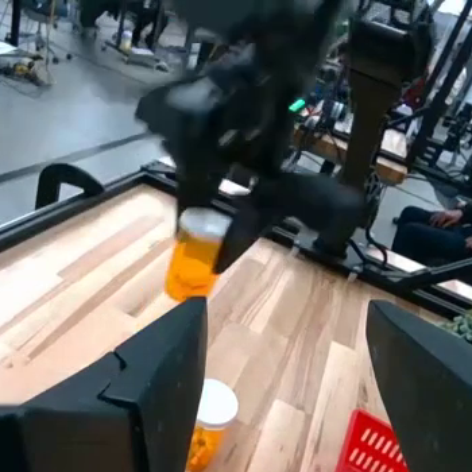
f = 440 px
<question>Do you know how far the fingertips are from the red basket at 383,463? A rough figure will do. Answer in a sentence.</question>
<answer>From the fingertips, the distance to the red basket at 383,463 comes to 34 cm.</answer>
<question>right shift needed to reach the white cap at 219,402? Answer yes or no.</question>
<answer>No</answer>
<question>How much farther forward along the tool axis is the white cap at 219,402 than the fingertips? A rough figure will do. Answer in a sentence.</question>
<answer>Only counting the approach direction, the white cap at 219,402 is forward of the fingertip plane by 19 cm.</answer>
